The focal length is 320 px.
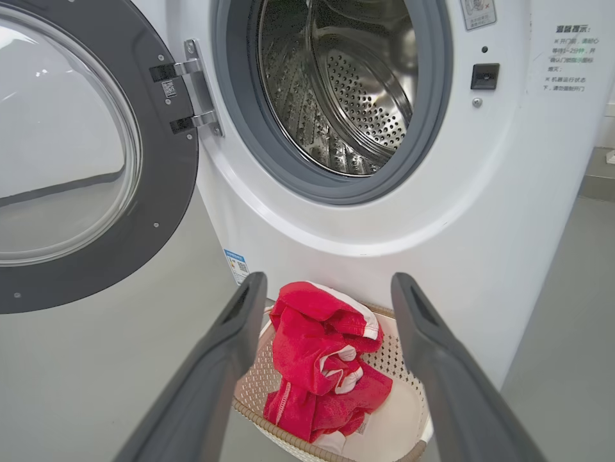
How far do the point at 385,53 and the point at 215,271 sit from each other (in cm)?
66.5

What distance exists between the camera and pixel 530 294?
33.8 cm

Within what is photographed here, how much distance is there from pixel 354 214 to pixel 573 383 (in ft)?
1.417

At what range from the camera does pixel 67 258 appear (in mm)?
442

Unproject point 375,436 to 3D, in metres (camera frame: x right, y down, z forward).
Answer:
(0.098, 0.295, 0.450)

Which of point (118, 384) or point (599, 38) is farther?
point (118, 384)

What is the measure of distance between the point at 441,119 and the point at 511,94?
0.066 meters

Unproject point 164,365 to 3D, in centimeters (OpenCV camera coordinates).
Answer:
(-28.2, 26.6, 63.2)

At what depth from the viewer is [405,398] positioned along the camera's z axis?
0.482 m

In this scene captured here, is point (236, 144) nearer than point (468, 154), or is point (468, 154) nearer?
point (468, 154)

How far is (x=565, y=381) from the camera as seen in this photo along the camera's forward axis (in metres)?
0.472

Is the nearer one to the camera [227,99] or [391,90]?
[227,99]

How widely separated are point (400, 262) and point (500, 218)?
0.140 meters

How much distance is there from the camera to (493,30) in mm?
252

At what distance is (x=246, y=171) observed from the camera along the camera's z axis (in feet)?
1.773

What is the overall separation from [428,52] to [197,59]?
336 millimetres

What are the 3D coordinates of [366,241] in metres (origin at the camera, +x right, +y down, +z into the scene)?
(0.087, 0.015, 0.463)

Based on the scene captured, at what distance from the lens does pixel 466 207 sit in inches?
13.03

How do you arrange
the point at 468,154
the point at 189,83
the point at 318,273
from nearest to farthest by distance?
the point at 468,154 → the point at 189,83 → the point at 318,273

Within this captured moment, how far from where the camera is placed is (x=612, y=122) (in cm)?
83.2

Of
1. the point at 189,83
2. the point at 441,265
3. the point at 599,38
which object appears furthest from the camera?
the point at 189,83

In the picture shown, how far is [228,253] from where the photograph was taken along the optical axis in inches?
28.02

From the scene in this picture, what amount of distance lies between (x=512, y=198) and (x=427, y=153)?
0.322 ft
